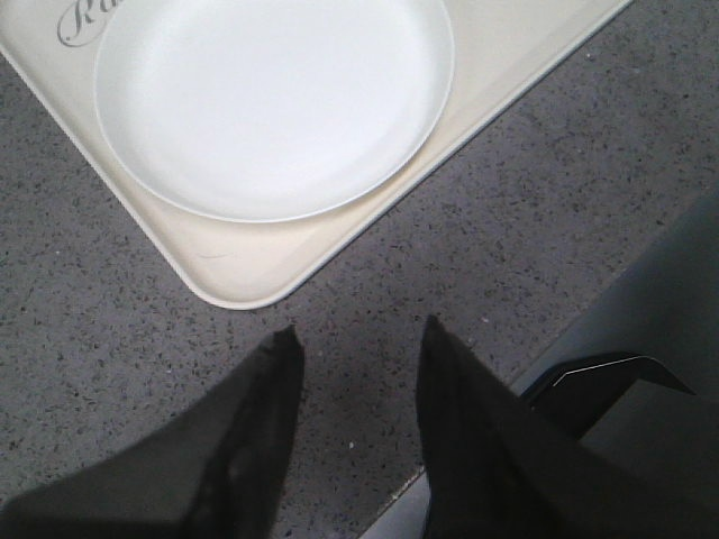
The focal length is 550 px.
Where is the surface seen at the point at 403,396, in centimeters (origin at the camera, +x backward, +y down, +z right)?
(-24.1, 6.6, 1.9)

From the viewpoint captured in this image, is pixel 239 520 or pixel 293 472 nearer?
pixel 239 520

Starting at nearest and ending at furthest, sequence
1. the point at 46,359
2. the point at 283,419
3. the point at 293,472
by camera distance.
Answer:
1. the point at 283,419
2. the point at 293,472
3. the point at 46,359

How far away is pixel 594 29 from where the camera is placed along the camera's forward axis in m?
0.293

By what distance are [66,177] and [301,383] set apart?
227 millimetres

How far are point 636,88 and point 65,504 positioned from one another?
0.997 ft

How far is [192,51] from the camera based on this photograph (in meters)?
0.313

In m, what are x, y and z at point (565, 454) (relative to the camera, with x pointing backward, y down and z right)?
(-0.074, 0.028, 0.027)

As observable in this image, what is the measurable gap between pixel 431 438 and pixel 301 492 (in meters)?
0.140

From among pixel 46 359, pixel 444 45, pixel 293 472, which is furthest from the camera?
pixel 444 45

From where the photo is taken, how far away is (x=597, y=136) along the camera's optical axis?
0.277 m

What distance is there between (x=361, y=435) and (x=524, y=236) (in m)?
0.118

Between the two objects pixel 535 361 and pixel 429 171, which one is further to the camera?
pixel 429 171

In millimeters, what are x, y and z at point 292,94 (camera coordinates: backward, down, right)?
(-298, -81, -37)

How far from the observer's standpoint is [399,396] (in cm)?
24.1

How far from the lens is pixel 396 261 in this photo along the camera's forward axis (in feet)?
0.861

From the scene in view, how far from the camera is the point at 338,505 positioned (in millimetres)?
229

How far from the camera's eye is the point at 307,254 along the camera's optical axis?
26.7 cm

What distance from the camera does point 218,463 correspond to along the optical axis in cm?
7.2

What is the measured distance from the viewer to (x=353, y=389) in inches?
9.59

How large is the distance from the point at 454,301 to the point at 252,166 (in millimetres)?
123

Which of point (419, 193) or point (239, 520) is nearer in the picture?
point (239, 520)

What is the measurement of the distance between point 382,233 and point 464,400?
0.576 ft
